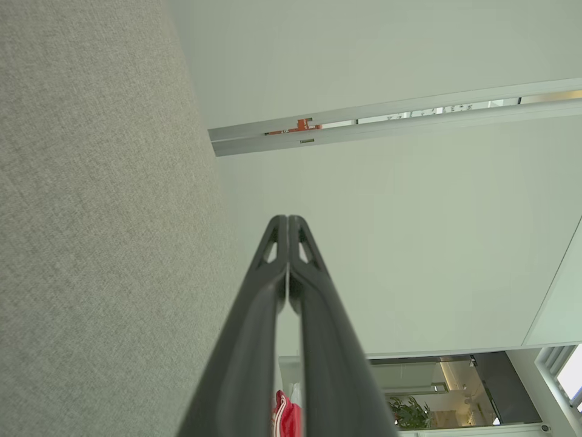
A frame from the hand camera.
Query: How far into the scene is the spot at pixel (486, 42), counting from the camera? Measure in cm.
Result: 59.5 cm
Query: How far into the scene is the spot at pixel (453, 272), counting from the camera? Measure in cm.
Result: 96.5 cm
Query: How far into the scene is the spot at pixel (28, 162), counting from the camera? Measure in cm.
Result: 14.2 cm
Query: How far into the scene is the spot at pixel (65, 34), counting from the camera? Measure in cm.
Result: 16.8 cm
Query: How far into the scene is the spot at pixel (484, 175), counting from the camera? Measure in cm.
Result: 76.5 cm
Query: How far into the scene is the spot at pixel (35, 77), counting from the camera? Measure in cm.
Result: 14.7 cm
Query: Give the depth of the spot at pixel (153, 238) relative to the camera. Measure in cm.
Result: 24.1 cm
